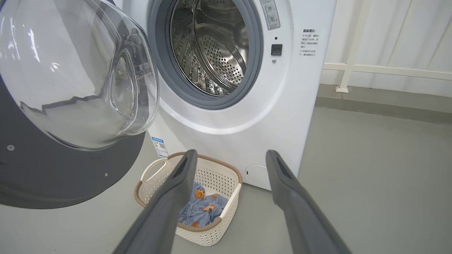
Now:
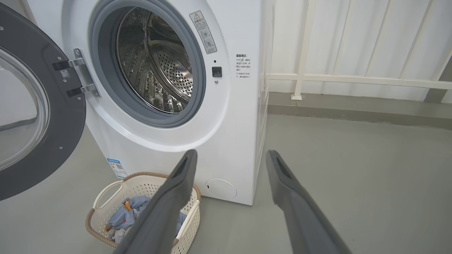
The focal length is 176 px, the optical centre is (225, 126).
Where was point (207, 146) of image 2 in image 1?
[251, 130]
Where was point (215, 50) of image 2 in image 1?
[278, 25]
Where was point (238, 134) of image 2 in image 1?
[291, 119]
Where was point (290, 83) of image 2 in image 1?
[336, 73]
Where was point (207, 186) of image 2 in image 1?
[247, 172]
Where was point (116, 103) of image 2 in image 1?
[166, 83]
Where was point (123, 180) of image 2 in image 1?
[167, 157]
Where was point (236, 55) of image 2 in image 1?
[303, 31]
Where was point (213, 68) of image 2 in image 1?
[273, 46]
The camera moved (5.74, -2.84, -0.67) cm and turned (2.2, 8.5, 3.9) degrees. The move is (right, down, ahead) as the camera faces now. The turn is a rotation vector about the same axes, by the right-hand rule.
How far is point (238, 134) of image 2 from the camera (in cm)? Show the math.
Match in image 1: (291, 119)
Lens distortion: small
Corrected for the turn = (291, 119) rotated by (-2.2, -8.5, -3.9) degrees = (262, 123)
Parallax in x = 262 - 238 = 24 px
Pixels from centre = 262 - 225 = 37 px
Depth = (focal length · move right - pixels from centre · move ahead) / parallax = (176 · 5.74 - 37 · (-0.67)) / 24 = (1010.24 - (-24.79)) / 24 = 1035.03 / 24 = 43.1 cm
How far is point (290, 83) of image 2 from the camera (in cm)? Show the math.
Match in image 1: (336, 73)
Lens distortion: small
Corrected for the turn = (336, 73) rotated by (-2.2, -8.5, -3.9) degrees = (298, 78)
Parallax in x = 298 - 290 = 8 px, too small to triangulate
Depth by eye ≈ 116.5 cm
